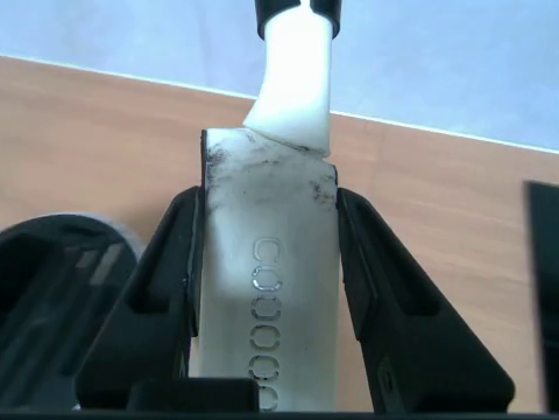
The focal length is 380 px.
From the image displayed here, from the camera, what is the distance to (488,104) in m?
0.576

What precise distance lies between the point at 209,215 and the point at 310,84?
59mm

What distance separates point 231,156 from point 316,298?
5.4 cm

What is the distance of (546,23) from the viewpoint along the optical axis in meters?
0.485

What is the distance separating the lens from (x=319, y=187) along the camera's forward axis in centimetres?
13.1

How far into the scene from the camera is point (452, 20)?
1.666 ft

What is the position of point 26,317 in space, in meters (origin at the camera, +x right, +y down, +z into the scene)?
(-0.159, 0.068, 0.222)

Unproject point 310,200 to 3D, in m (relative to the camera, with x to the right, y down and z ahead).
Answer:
(0.010, -0.003, 0.129)

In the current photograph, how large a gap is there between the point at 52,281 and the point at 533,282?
519 millimetres

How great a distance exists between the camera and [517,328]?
44.9 centimetres

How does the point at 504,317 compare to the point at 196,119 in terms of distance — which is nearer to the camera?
the point at 504,317

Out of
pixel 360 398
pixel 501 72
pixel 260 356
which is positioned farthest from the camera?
pixel 501 72

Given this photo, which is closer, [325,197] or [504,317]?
[325,197]

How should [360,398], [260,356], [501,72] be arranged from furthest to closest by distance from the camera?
[501,72] > [360,398] > [260,356]

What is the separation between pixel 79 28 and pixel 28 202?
36.0 cm

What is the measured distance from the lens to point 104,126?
0.652 m

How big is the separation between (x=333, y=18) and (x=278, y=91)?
38 millimetres

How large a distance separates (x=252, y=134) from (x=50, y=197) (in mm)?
537

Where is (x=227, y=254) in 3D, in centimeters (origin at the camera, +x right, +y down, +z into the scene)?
(-1.7, 1.4, 12.2)

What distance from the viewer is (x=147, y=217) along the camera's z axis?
52.8 cm

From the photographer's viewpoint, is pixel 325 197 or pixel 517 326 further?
pixel 517 326

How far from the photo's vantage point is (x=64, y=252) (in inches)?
9.84

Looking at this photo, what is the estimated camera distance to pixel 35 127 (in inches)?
25.90
